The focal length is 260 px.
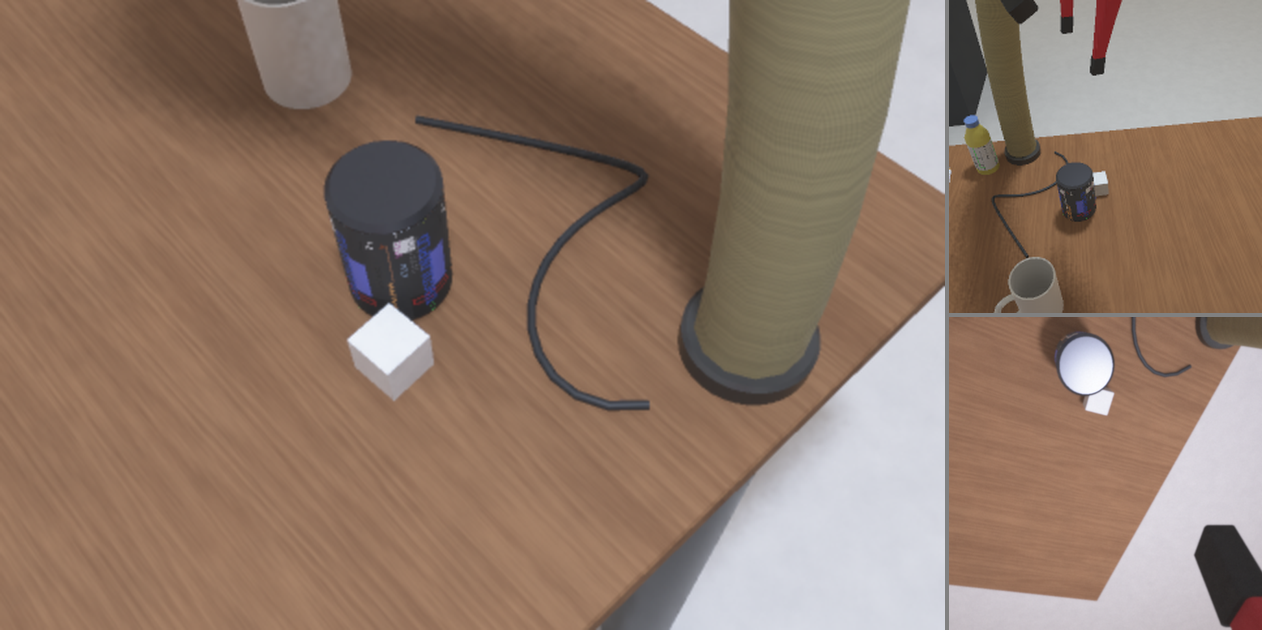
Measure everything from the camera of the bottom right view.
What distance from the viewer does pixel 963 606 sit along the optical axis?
66.46 inches

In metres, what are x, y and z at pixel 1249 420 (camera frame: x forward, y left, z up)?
(1.399, -0.752, 0.277)

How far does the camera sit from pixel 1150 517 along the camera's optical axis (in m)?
1.607

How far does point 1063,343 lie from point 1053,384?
0.412 feet

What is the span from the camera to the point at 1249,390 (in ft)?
4.318

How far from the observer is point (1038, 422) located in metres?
0.454

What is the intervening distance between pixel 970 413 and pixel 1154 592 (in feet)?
6.386

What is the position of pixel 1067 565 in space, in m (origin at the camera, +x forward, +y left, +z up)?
(0.641, 0.095, -0.228)

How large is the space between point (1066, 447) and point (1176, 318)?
279 millimetres

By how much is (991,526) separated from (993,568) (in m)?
0.127

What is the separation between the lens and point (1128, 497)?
1.881 feet

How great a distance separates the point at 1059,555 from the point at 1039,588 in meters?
0.126

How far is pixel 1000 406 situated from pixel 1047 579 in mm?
445

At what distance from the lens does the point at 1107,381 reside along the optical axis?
0.336m

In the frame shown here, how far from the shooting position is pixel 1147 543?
1.710m

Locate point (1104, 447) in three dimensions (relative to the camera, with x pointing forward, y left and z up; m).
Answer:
(0.503, 0.002, 0.050)

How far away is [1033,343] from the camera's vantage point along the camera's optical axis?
0.394 metres

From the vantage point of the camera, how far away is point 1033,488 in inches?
20.34
